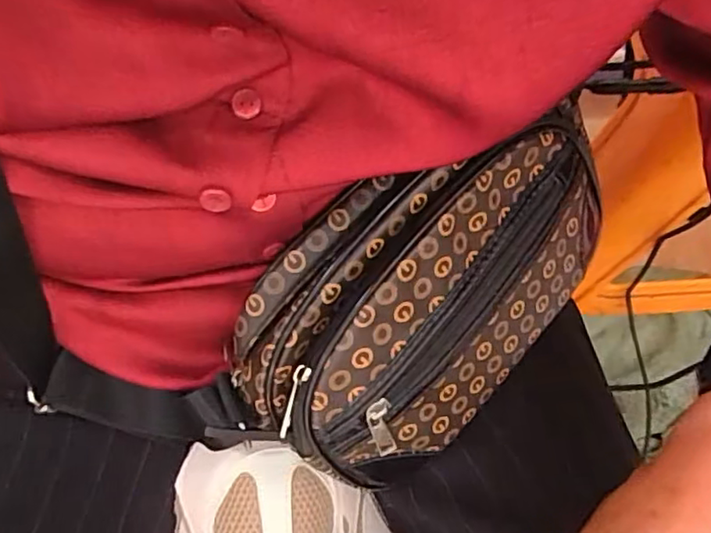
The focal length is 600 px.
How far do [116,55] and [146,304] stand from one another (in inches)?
5.45

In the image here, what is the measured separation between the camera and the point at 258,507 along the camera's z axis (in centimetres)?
33.3

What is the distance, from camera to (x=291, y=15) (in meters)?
0.187

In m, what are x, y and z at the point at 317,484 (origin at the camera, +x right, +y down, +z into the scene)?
(-0.022, 0.127, 0.347)

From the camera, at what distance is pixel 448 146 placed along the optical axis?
0.241 m

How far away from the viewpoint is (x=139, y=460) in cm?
35.5

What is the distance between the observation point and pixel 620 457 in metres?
0.353

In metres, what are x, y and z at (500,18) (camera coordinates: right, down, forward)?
(0.050, -0.085, 0.206)

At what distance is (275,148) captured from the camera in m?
0.234

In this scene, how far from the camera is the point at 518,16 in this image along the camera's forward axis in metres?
0.206

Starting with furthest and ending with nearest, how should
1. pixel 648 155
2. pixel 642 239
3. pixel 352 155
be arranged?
pixel 642 239, pixel 648 155, pixel 352 155

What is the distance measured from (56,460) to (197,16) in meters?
0.262

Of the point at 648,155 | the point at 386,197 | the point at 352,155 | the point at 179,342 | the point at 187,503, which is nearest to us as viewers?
the point at 352,155

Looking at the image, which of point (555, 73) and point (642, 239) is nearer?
point (555, 73)

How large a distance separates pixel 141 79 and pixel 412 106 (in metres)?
0.103

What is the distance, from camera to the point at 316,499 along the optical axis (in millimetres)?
347

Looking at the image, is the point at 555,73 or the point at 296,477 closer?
the point at 555,73

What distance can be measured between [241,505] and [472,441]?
136 mm

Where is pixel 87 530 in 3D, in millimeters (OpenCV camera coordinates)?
(-149, 146, 332)

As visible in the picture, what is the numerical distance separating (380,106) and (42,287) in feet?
0.636

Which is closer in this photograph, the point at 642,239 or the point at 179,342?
the point at 179,342

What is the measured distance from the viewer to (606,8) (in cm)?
20.0

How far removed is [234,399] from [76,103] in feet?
0.502
